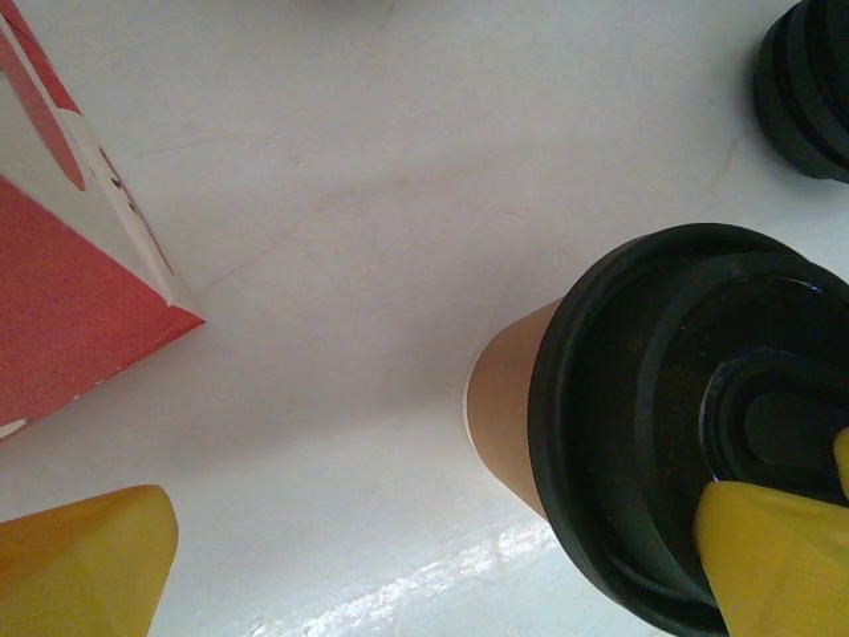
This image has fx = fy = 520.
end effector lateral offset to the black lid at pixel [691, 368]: right 4.8 cm
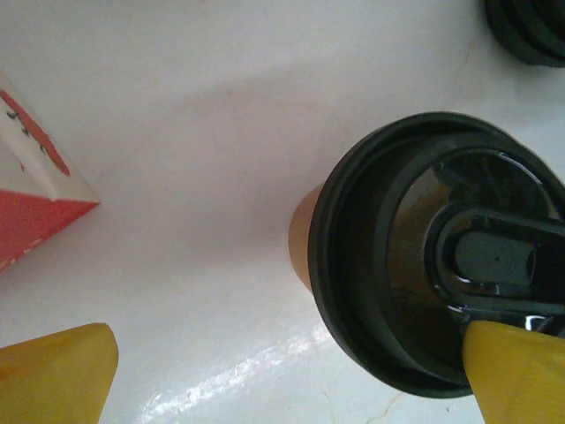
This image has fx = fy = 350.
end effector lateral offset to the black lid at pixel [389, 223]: right 2.6 cm
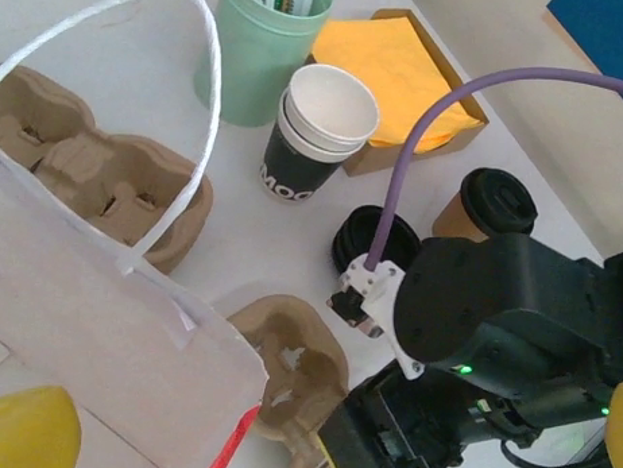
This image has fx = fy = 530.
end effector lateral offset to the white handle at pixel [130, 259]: left 7.5 cm
